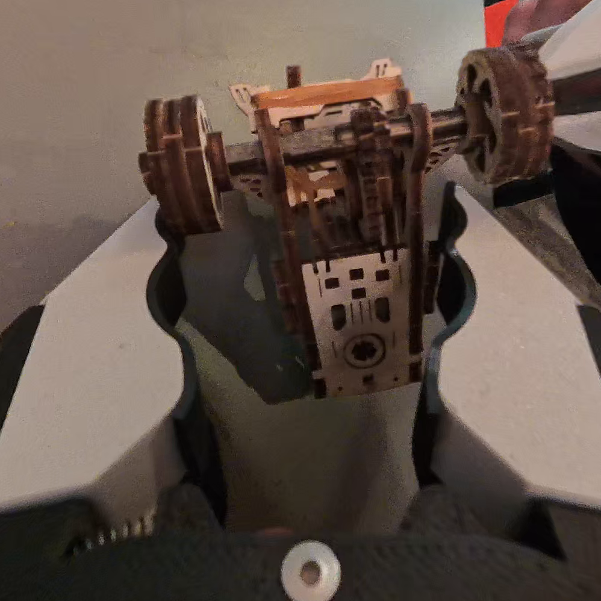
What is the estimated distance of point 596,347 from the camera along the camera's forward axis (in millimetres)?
80

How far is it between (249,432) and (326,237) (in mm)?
70

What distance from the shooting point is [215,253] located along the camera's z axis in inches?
6.26

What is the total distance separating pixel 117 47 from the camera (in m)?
0.144

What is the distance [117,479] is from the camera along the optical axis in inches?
2.65

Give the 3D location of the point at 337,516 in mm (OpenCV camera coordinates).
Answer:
(13, 72, 178)

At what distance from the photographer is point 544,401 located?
0.073 m

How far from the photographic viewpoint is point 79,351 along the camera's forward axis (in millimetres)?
82

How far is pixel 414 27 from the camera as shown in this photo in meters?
0.276

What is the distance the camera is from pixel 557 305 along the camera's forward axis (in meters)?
0.089

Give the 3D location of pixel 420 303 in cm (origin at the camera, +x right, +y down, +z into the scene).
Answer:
(3.2, -0.1, 12.7)

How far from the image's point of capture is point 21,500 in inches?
2.53

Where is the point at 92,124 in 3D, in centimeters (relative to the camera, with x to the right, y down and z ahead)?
(-6.0, -5.2, 13.7)
